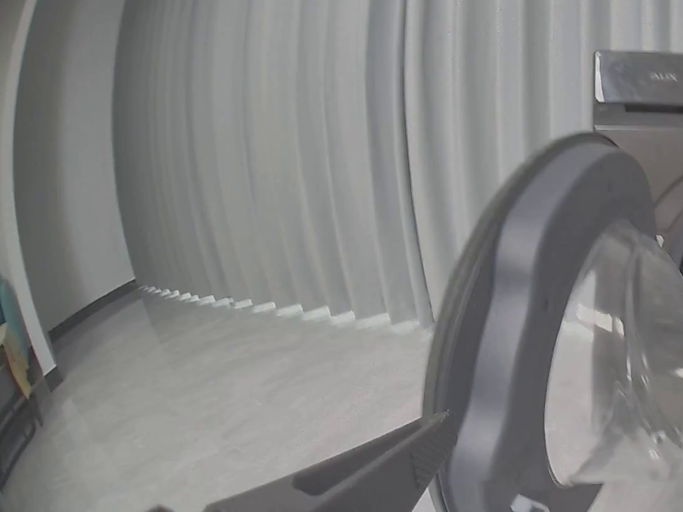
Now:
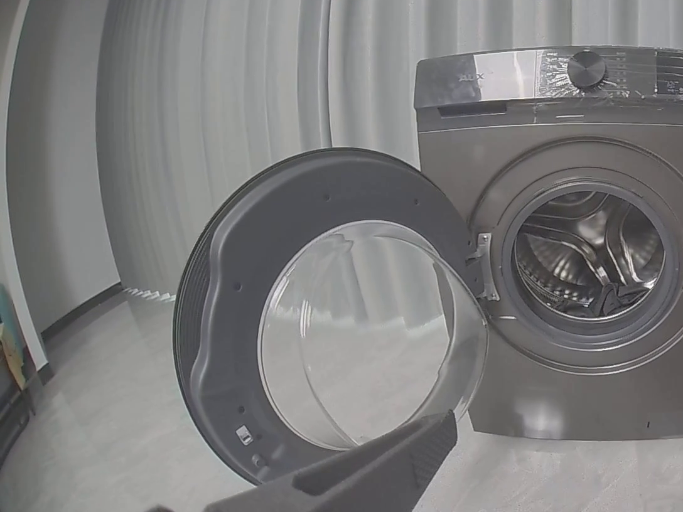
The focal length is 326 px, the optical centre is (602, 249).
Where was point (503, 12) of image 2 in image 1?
[603, 11]
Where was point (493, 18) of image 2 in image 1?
[594, 17]
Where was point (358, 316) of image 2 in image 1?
[425, 321]
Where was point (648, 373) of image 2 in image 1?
out of view
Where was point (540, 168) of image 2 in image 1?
out of view
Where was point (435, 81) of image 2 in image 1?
[622, 76]
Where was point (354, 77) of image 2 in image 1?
[435, 66]
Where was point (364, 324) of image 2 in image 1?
[431, 329]
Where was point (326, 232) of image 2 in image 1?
[601, 234]
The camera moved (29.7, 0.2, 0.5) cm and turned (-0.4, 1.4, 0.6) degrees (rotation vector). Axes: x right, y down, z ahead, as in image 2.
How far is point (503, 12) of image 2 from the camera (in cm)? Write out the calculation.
Same point in image 1: (603, 11)
Lens distortion: too large to triangulate
Estimated depth ≈ 89.6 cm
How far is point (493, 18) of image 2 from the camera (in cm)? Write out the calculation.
Same point in image 1: (594, 17)
Lens distortion: too large to triangulate
Estimated depth ≈ 88.1 cm
